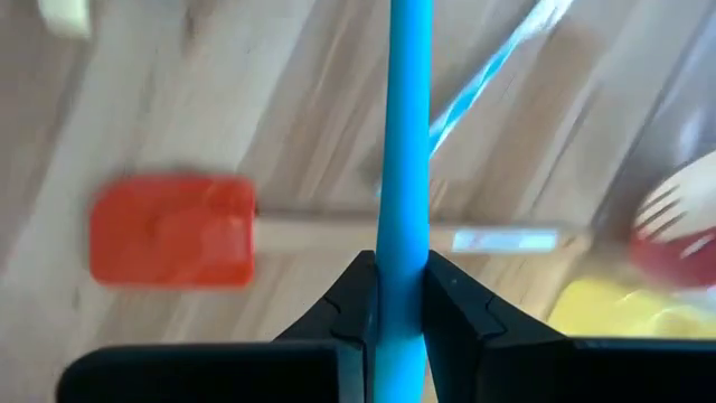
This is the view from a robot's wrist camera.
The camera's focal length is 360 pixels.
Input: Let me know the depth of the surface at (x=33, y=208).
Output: 19cm.
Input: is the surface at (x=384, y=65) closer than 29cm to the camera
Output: Yes.
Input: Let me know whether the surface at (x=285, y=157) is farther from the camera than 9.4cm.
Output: Yes.
